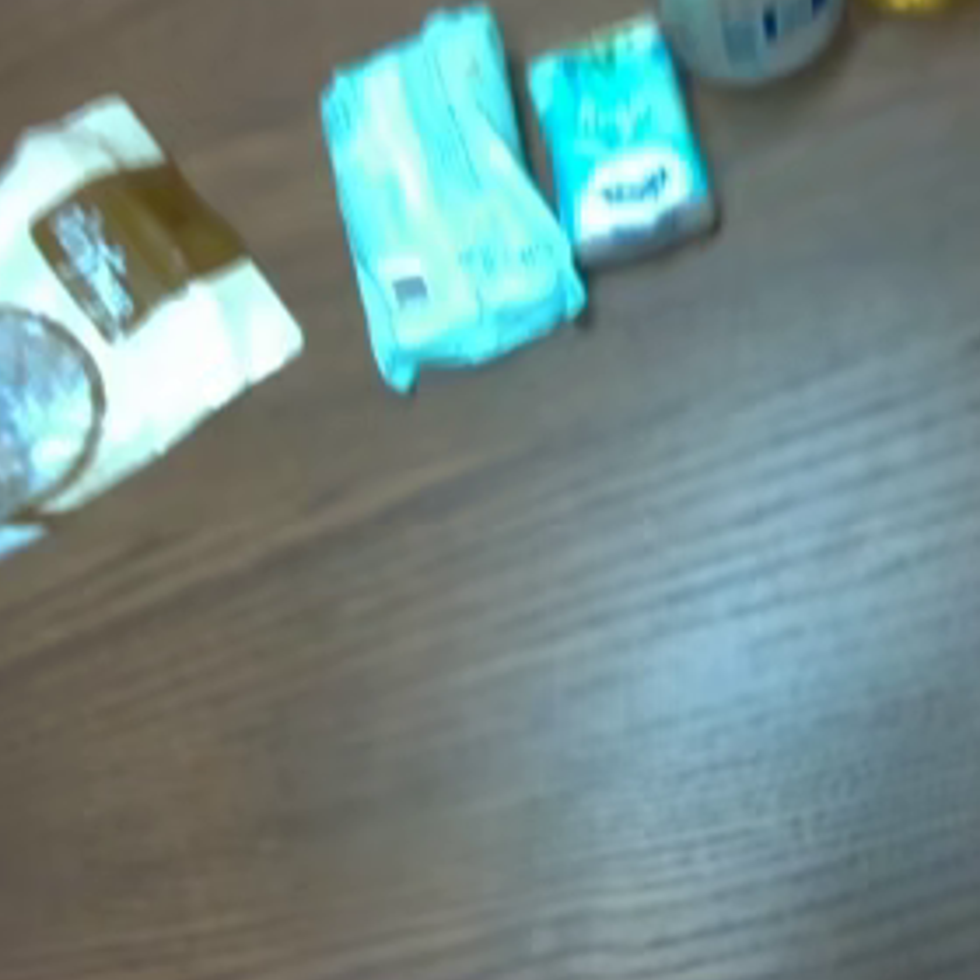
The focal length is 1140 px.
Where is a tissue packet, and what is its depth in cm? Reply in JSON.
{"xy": [456, 239], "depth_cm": 40.2}
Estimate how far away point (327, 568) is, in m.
0.409
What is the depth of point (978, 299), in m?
0.364
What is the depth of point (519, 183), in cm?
39.8
